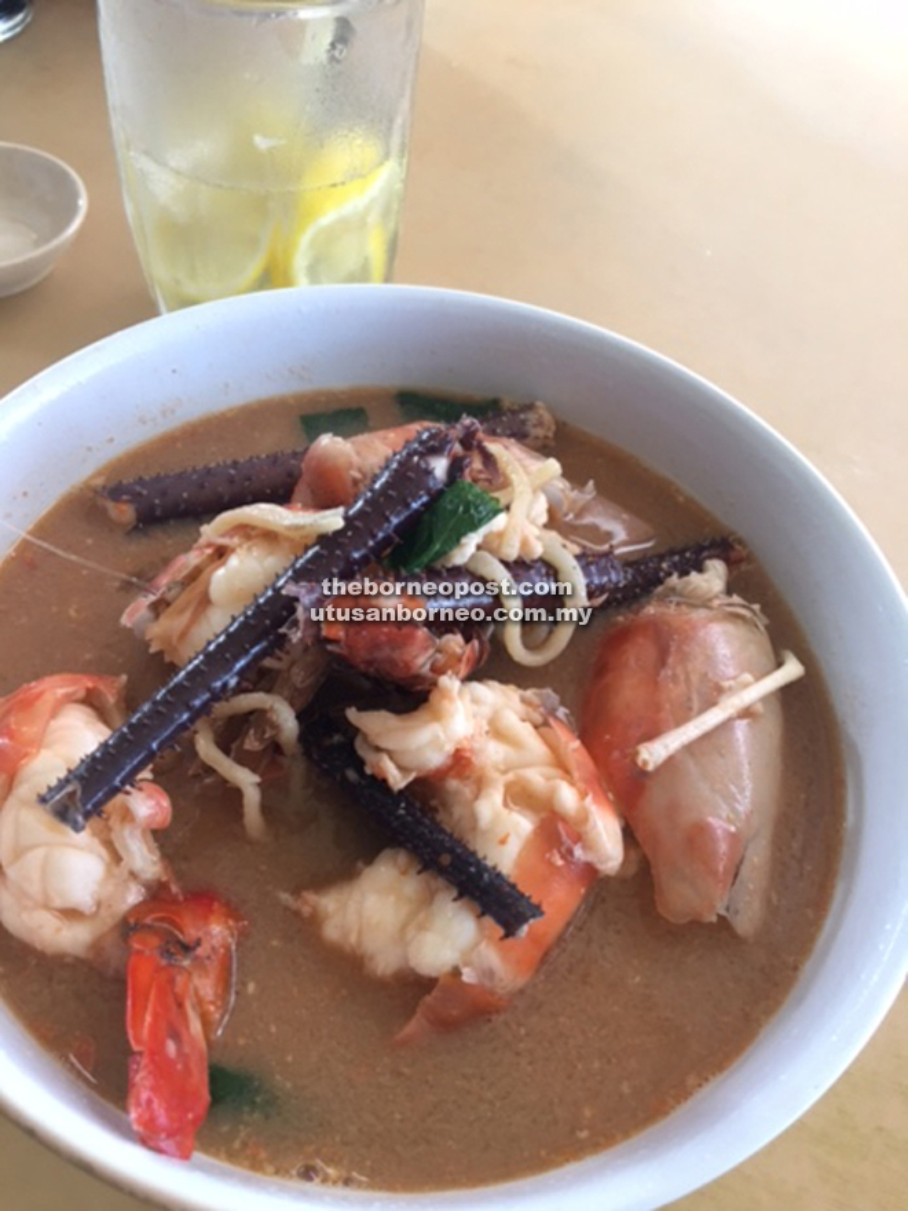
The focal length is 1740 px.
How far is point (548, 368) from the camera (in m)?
0.42
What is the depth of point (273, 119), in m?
0.40
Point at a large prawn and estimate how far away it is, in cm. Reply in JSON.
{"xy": [705, 771], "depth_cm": 35.7}
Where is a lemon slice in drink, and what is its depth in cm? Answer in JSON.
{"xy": [341, 219], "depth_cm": 42.6}
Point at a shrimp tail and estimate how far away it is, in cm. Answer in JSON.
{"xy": [176, 1013], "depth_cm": 32.3}
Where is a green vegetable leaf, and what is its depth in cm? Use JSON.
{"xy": [445, 526], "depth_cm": 35.5}
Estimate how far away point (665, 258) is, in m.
0.52
